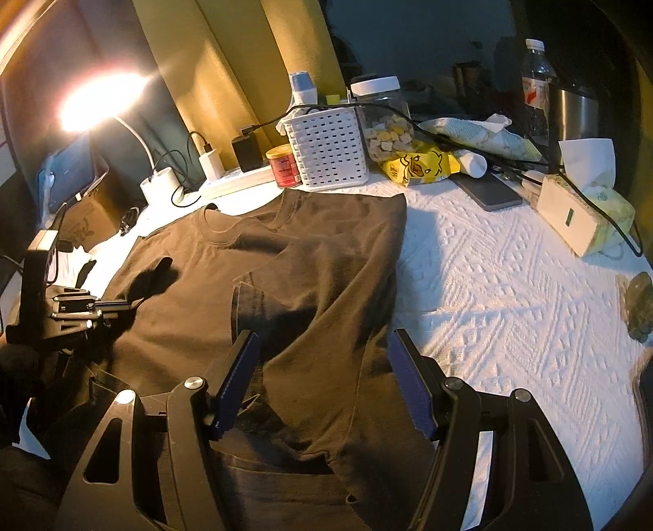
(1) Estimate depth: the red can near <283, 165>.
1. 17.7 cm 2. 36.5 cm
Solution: 2.
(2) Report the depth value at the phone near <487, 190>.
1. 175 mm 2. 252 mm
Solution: 2.
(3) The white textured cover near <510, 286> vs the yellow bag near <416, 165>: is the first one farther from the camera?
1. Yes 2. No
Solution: 2.
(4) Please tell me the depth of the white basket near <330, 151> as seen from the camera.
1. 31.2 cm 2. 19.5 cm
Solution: 1.
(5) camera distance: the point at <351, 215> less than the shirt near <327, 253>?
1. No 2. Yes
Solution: 1.
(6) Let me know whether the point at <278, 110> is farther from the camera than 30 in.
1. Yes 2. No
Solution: 2.
